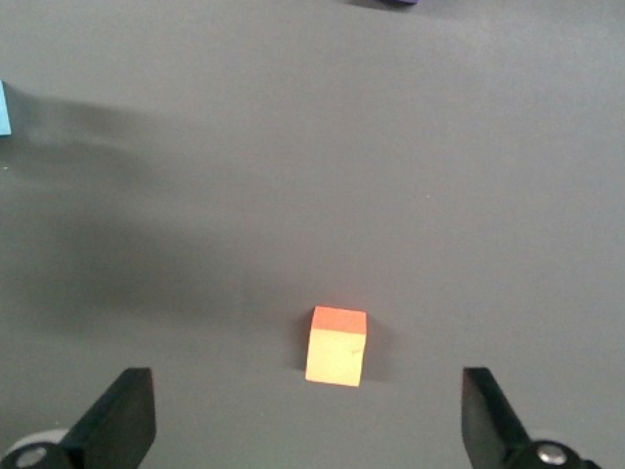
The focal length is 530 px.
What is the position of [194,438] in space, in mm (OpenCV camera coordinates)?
(-150, 261, 697)

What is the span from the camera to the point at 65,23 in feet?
1.886

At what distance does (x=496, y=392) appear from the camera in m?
0.132

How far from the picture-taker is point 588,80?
21.43 inches

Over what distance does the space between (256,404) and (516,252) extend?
37.0 centimetres

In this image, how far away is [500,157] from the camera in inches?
22.56

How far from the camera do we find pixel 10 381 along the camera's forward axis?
0.698m

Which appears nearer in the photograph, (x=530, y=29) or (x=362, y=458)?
(x=530, y=29)

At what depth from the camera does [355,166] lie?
0.589 m

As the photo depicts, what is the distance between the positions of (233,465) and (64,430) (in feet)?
0.735

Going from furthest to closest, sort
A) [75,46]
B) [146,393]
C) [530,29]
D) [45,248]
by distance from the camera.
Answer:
[45,248] → [75,46] → [530,29] → [146,393]

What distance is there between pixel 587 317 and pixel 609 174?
0.170 m

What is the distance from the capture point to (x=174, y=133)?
1.957 feet

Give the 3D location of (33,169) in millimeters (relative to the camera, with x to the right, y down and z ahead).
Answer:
(-327, -77, 622)

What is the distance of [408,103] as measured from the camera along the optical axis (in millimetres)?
567

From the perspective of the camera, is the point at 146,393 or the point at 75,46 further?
the point at 75,46

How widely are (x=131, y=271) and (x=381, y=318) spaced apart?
30.6cm

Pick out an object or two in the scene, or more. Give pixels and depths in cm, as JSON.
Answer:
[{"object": "orange block", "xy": [337, 347], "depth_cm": 58.3}]
